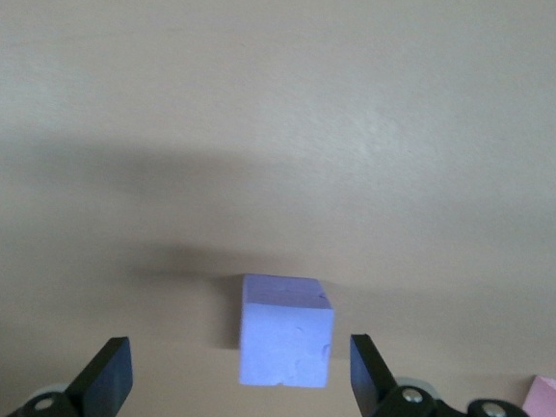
Q1. Does a band rising from the image's bottom edge touch the matte purple foam cube at pixel column 288, row 314 before it touches the pink block at pixel column 547, row 404?
A1. no

Q2. If this photo were mirrored top-to-bottom, would the matte purple foam cube at pixel column 288, row 314 appear on the left or right of the pink block at pixel column 547, row 404?
A2. left

Q3. Suppose someone at the camera is told the pink block at pixel column 547, row 404 is leftward of the matte purple foam cube at pixel column 288, row 314. Were they told the truth?
A3. no

